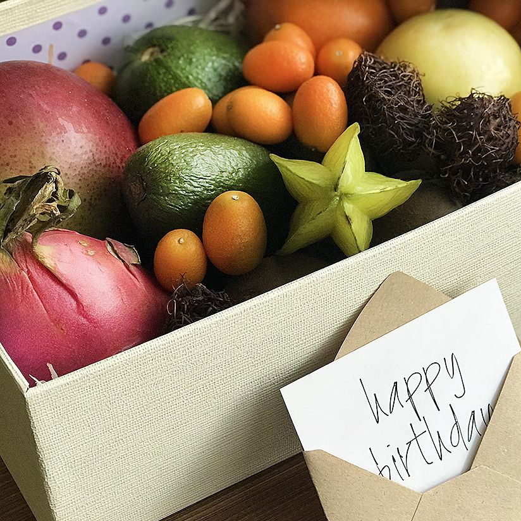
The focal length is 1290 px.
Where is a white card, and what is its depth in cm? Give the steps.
Pixel: (412, 393)
Edge pixels: (304, 448), (514, 332)
Span in pixels = sqrt((514 - 304)^2 + (448 - 332)^2) = 240 px
Physical span: about 11.8 cm
Depth = focal length * physical span / span in pixels = 1290 * 11.8 / 240 = 63.4 cm
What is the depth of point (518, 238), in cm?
67.0
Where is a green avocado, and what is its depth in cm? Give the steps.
Pixel: (198, 182)
Edge pixels: (123, 183), (284, 184)
Span in pixels = sqrt((284 - 123)^2 + (184 - 183)^2) = 161 px
Physical span: about 8.4 cm
Depth = focal length * physical span / span in pixels = 1290 * 8.4 / 161 = 67.3 cm
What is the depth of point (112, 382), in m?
0.581
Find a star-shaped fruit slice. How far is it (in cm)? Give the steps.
Pixel: (338, 196)
Edge pixels: (293, 215), (420, 180)
Span in pixels = sqrt((420 - 293)^2 + (215 - 180)^2) = 132 px
Physical span: about 6.6 cm
Depth = focal length * physical span / span in pixels = 1290 * 6.6 / 132 = 64.5 cm
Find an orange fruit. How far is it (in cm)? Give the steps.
Pixel: (234, 232)
Edge pixels: (232, 191), (237, 274)
Span in pixels = sqrt((237 - 232)^2 + (274 - 191)^2) = 83 px
Physical span: about 4.2 cm
Depth = focal length * physical span / span in pixels = 1290 * 4.2 / 83 = 65.3 cm
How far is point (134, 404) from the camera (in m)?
0.595
